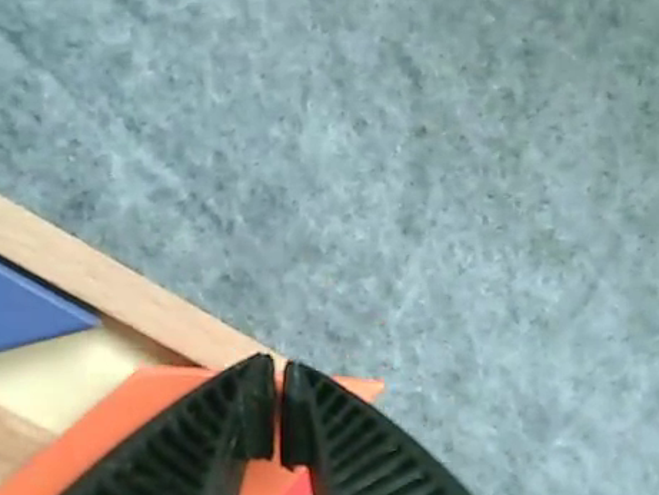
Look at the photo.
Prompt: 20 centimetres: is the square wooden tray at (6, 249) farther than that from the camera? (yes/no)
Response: no

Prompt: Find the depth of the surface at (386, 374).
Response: approximately 15 centimetres

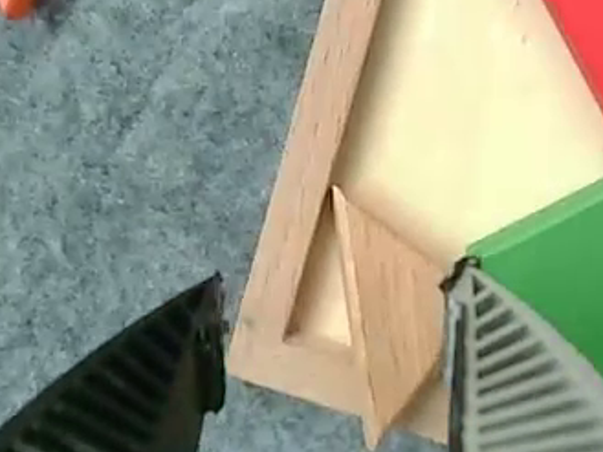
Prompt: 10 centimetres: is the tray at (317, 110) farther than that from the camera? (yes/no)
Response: yes

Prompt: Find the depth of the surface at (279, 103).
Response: approximately 16 centimetres

